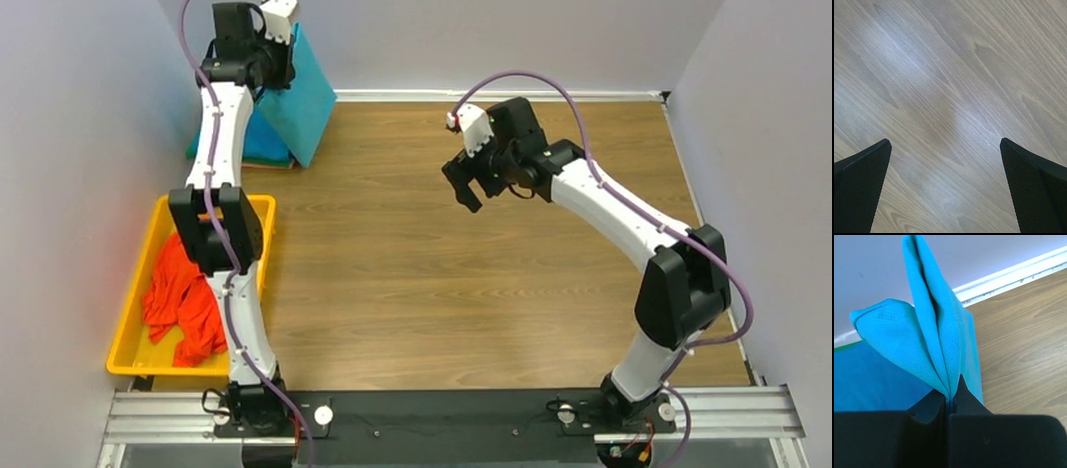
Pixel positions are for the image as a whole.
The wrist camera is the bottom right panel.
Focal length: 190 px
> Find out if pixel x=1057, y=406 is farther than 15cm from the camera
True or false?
True.
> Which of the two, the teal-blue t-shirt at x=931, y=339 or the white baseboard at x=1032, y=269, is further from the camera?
white baseboard
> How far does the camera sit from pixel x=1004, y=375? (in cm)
35.5
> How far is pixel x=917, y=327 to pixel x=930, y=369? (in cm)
2.5
